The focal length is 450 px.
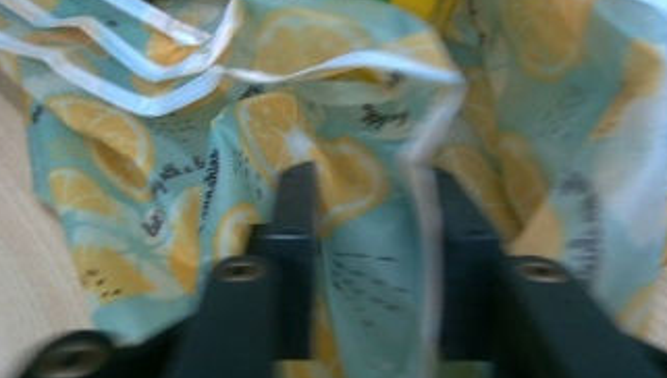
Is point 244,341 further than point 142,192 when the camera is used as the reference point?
No

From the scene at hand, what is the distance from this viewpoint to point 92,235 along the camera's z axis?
0.150 meters

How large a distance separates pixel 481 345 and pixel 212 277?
0.048 m

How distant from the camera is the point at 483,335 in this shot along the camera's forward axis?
0.263ft

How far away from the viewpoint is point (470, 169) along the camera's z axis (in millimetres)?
173

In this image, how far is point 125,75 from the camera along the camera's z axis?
180 mm

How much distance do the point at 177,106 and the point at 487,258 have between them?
134mm

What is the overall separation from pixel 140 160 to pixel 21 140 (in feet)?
0.179

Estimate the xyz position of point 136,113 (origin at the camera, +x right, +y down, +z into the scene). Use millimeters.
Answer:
(-76, -29, 172)

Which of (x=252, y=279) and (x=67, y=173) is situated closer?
(x=252, y=279)

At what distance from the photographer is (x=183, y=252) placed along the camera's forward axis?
0.150 m

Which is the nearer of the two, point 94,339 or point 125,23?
point 94,339

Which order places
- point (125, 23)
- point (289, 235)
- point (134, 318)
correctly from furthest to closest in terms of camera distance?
point (125, 23)
point (134, 318)
point (289, 235)

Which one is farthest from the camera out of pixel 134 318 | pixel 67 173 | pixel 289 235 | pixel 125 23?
pixel 125 23

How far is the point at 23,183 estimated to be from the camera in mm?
167

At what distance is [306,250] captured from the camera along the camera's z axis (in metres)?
0.077

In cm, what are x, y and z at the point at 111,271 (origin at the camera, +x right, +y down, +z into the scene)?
(-7.2, 2.6, 14.4)

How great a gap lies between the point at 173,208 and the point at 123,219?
1.9 cm

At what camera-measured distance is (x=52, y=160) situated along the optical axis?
163 mm

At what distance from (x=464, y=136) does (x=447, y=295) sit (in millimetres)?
111

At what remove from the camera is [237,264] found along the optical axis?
7.1 centimetres

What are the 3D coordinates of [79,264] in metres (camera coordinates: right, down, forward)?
(-0.081, 0.024, 0.144)

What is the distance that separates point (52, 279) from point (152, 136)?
0.198 feet
